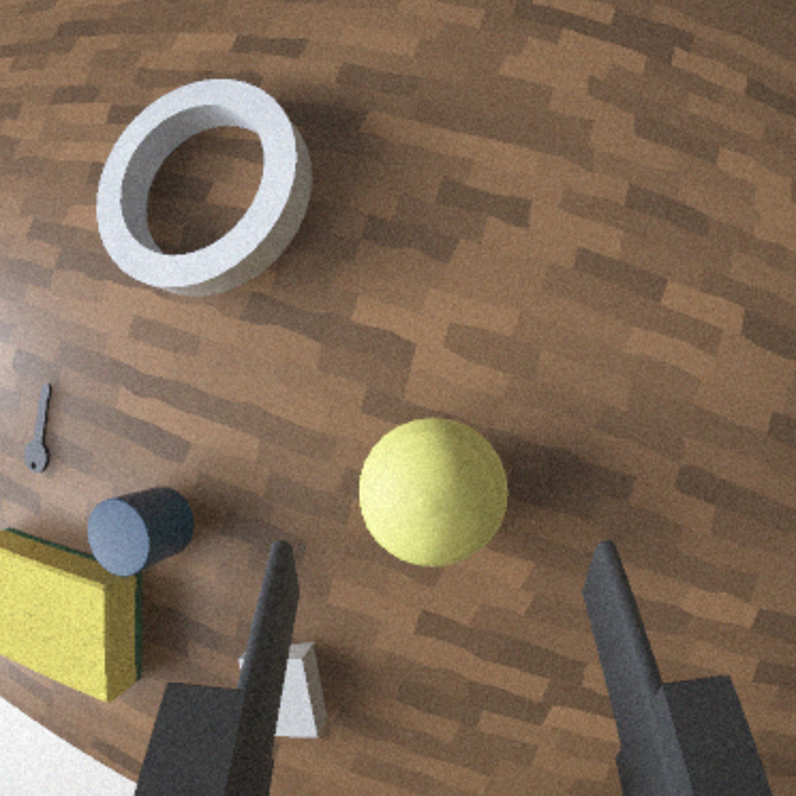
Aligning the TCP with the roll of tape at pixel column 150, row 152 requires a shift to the left.
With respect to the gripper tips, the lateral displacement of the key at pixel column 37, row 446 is 21cm to the left.
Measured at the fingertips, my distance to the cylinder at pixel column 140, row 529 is 15cm.
